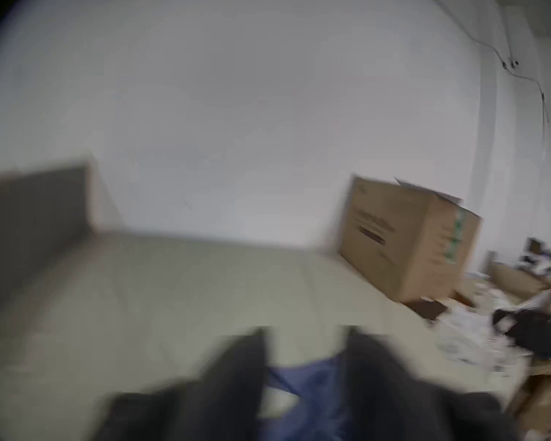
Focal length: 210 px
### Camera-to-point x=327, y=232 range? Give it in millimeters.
About 1279 mm from the camera.

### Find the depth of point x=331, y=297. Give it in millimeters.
Around 778 mm.

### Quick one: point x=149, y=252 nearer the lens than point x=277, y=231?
Yes

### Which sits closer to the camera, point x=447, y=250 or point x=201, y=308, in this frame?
Point x=201, y=308.

